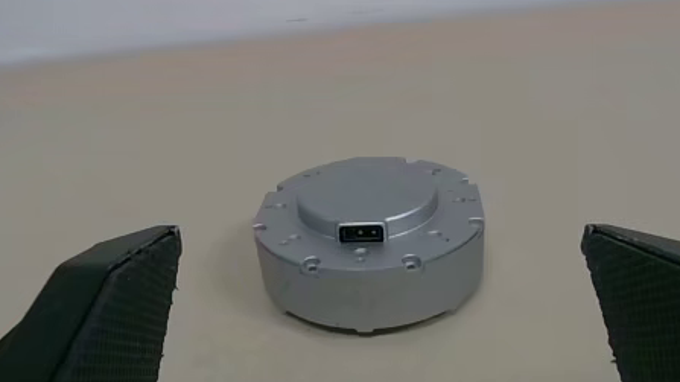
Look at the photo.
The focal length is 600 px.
**Does the lid fit in 4cm of space side to side?**
No

